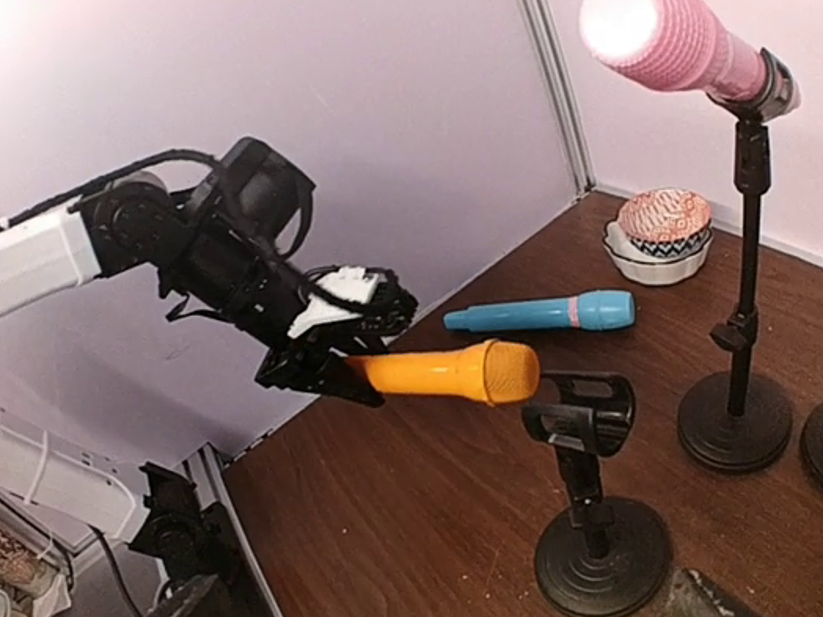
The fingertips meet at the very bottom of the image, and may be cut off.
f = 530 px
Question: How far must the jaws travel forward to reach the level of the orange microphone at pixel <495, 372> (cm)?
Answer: The orange microphone at pixel <495, 372>: 26.7 cm.

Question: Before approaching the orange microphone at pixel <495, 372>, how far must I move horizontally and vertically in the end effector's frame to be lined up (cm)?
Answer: To center the orange microphone at pixel <495, 372> on the tool axis, the gripper moves 3.8 cm to the right and 9.4 cm down.

